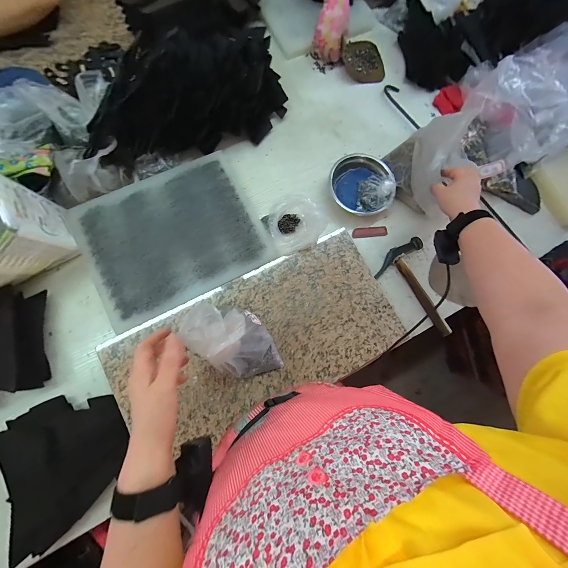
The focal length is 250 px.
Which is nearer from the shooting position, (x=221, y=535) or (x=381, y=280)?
(x=221, y=535)

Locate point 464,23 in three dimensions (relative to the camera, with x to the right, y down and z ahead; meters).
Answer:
(0.542, -0.783, 0.742)

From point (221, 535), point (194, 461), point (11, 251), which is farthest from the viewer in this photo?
point (11, 251)

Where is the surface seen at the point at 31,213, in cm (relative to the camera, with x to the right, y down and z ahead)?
(-45.9, -12.8, 44.9)

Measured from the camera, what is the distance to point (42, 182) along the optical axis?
527 millimetres

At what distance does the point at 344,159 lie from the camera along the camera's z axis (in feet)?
1.974

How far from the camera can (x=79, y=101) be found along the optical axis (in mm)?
543

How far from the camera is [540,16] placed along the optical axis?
668 mm

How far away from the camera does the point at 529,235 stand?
2.332ft

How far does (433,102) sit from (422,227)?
42.2 centimetres

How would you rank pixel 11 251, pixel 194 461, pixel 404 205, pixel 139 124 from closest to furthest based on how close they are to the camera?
pixel 194 461 < pixel 11 251 < pixel 139 124 < pixel 404 205

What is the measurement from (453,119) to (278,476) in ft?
2.246

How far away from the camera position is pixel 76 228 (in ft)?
1.769

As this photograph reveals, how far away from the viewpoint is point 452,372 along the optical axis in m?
1.306

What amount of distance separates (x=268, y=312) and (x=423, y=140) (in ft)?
1.728

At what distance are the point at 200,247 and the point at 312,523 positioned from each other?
0.499 metres

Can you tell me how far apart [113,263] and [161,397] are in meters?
0.392

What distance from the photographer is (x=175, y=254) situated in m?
0.541

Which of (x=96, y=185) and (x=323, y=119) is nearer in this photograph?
(x=96, y=185)

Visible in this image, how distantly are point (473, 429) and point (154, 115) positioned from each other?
0.686 metres

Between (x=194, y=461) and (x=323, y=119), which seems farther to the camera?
(x=323, y=119)

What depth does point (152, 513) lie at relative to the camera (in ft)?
0.759

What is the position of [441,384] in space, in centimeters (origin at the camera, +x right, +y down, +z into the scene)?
(84.8, 54.0, 132.7)
